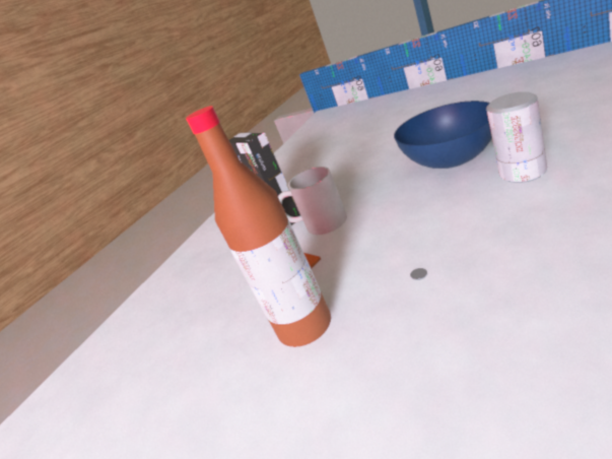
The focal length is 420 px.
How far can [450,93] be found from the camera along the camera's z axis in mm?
1088

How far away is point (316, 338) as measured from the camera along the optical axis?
1.750 feet

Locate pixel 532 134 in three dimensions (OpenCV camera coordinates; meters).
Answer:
(0.320, -0.135, 0.608)

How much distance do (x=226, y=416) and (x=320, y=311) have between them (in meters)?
0.158

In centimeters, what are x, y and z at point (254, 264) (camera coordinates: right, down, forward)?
(-5.8, 3.9, 47.3)

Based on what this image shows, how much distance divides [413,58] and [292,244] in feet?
3.017

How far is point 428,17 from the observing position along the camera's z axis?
227.5 centimetres

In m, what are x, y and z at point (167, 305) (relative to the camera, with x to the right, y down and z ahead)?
(-0.237, 0.129, 0.727)

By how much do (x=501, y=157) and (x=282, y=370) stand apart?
0.443 m

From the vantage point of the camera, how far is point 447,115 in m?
0.834

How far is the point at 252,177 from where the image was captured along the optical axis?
0.452 m

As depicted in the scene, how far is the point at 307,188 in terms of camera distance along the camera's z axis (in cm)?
69.1

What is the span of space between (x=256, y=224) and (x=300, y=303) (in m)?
0.117

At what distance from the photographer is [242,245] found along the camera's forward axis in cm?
46.1

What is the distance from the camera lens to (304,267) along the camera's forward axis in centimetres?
50.6

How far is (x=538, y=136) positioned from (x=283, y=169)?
601 millimetres

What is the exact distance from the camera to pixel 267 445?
43.9 centimetres
